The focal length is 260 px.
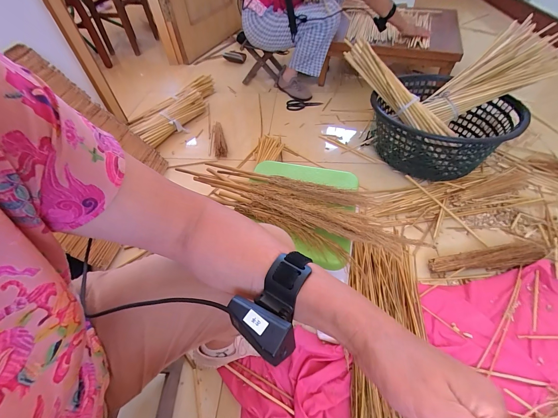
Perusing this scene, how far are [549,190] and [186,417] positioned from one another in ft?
4.345

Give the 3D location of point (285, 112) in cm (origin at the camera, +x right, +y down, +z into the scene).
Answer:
(3.5, -55.3, 150.1)

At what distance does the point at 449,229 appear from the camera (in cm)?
86.5

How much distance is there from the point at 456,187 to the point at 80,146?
1.105 metres

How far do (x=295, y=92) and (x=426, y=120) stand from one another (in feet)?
2.537

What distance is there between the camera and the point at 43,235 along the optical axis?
203mm

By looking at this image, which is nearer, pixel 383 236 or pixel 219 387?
pixel 383 236

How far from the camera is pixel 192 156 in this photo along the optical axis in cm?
124.9

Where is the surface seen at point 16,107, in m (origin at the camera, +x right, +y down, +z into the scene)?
(-0.160, -0.062, 0.160)

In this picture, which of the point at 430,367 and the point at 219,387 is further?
the point at 219,387

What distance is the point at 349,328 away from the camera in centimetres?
21.1

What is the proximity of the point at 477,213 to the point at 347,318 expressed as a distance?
90.7cm

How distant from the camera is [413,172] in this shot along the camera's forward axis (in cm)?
98.4

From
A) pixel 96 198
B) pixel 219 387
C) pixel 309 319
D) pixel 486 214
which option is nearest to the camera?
pixel 96 198

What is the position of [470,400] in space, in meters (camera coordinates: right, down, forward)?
(0.115, 0.115, 0.157)

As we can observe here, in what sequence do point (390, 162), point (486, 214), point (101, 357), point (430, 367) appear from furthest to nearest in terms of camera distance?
1. point (390, 162)
2. point (486, 214)
3. point (101, 357)
4. point (430, 367)

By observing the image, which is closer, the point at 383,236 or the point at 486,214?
the point at 383,236

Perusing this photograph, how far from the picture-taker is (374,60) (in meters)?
0.968

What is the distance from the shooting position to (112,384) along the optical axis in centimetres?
37.0

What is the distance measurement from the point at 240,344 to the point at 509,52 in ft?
4.151

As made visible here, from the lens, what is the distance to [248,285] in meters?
0.267

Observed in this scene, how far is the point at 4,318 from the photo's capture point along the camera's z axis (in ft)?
0.612

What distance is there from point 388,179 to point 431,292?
47.0cm
